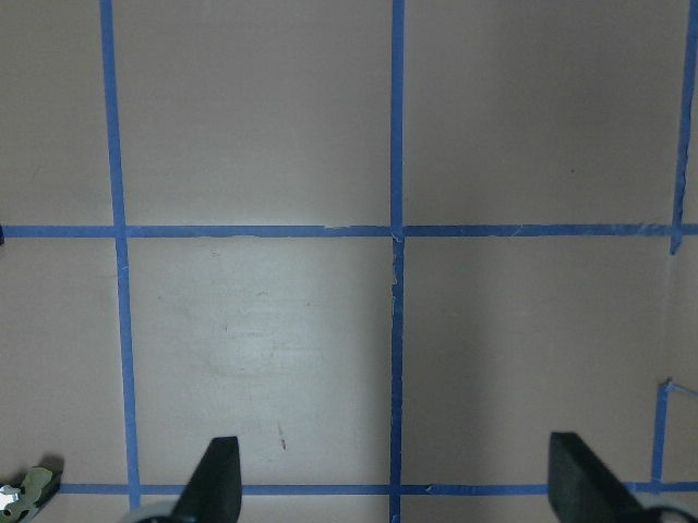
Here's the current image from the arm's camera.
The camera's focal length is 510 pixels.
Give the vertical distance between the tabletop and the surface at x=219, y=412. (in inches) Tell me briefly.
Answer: The surface at x=219, y=412 is 0 inches above the tabletop.
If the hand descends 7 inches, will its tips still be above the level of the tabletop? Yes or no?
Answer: yes
